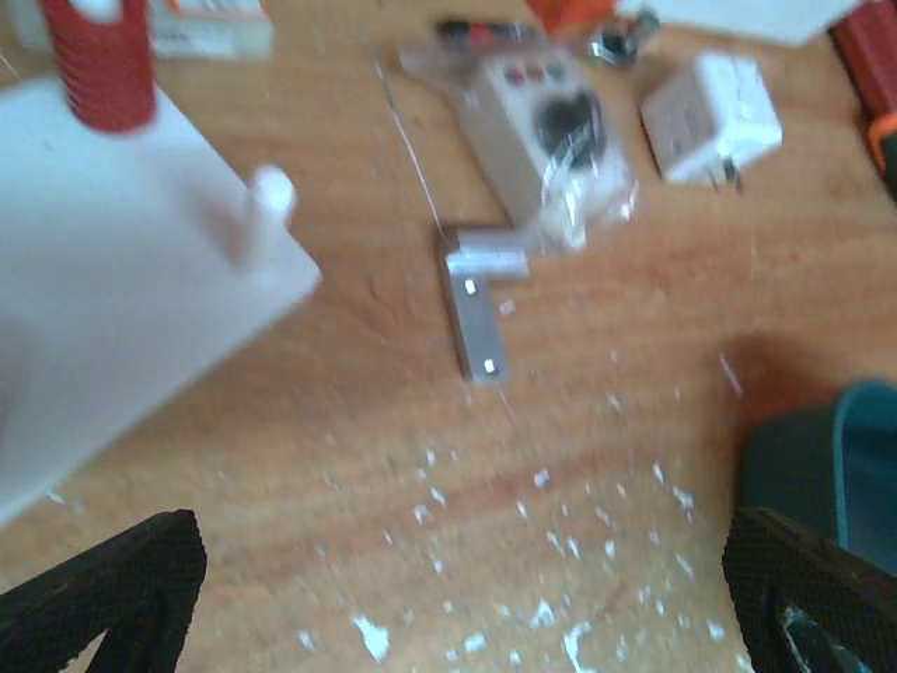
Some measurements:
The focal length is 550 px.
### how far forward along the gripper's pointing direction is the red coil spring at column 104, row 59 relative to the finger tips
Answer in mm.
Approx. 120 mm

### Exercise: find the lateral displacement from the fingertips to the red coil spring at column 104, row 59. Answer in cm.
Left: 11 cm

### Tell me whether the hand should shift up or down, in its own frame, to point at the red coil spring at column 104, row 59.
Up

